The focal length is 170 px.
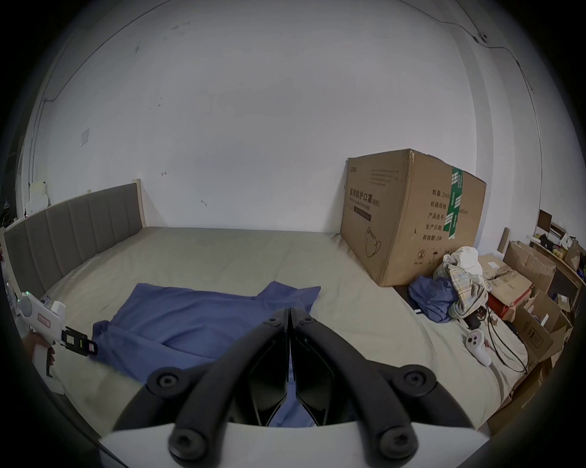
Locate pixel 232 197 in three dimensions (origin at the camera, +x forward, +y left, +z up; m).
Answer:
(1.056, 0.388, 0.238)

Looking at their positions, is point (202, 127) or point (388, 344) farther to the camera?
point (202, 127)

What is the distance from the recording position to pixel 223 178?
3.316 feet

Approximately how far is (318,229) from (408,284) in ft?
2.24

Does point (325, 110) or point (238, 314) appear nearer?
point (238, 314)

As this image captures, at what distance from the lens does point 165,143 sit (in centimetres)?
88.9

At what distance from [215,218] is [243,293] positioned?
75.2 centimetres

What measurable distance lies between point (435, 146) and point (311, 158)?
1032 mm

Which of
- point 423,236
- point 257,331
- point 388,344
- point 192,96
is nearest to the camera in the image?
point 257,331

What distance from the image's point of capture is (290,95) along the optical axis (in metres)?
0.84

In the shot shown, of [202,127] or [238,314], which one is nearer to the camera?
[238,314]

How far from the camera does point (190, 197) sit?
1.04 m

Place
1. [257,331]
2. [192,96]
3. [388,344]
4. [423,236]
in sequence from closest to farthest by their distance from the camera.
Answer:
1. [257,331]
2. [388,344]
3. [423,236]
4. [192,96]

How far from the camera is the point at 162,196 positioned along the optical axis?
1016mm

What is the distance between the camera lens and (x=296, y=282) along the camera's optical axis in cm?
59.3

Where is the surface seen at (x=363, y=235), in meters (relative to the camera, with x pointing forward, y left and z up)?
(0.770, -0.330, -0.007)

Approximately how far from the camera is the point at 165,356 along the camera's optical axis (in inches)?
9.84

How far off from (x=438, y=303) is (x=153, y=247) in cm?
128.0

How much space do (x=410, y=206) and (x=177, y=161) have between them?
4.333 ft

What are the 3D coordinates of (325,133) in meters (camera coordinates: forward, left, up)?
(0.937, -0.196, 0.619)

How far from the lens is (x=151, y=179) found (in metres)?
0.96

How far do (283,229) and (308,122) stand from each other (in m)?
0.71

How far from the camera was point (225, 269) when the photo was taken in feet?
2.08
